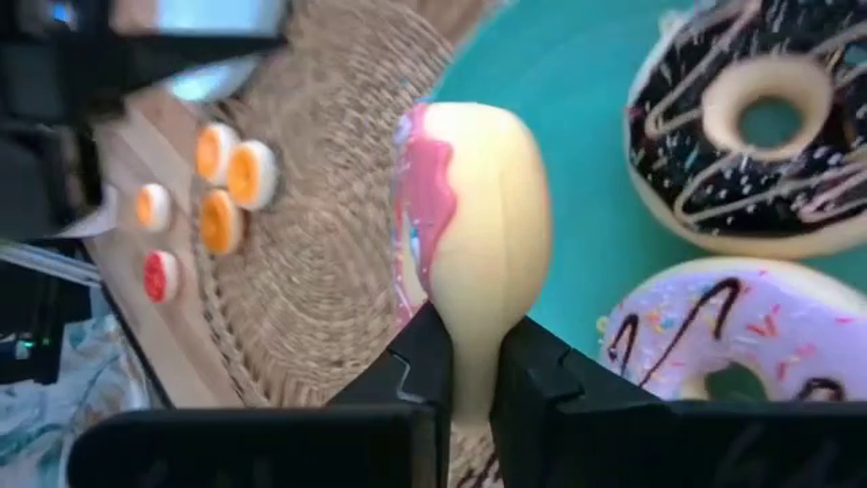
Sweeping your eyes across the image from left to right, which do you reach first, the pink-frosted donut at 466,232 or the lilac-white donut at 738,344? the pink-frosted donut
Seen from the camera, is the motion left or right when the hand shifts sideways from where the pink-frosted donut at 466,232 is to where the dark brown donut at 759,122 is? right
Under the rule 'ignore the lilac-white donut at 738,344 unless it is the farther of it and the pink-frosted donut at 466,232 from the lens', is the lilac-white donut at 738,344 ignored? no
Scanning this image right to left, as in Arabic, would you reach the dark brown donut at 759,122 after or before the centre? before
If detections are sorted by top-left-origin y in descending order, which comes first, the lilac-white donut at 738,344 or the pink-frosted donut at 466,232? the lilac-white donut
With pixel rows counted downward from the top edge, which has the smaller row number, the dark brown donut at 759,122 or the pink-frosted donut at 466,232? the dark brown donut
